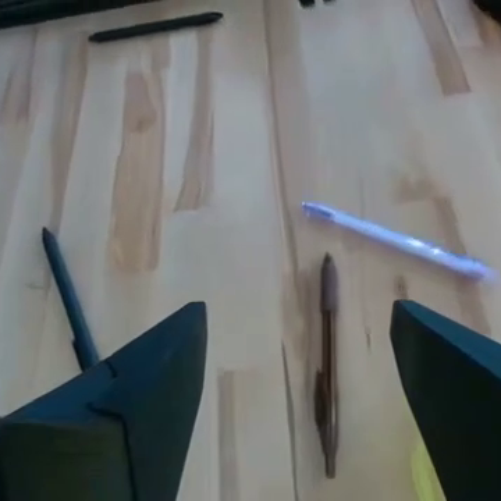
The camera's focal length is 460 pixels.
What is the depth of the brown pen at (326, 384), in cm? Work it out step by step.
Real span: about 13.9 cm
Opposite edges: (326, 255), (326, 475)
Span in the image = 475 - 255 = 220 px
Distance = focal length * real span / span in the image = 460 * 13.9 / 220 = 29.1 cm
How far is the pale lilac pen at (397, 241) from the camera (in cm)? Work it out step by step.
Real span: about 14.0 cm
Opposite edges: (302, 207), (495, 276)
Span in the image = sqrt((495 - 302)^2 + (276 - 207)^2) = 205 px
Distance = focal length * real span / span in the image = 460 * 14.0 / 205 = 31.4 cm
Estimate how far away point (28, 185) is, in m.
0.396
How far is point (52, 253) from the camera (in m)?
0.351
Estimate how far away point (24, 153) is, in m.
0.415
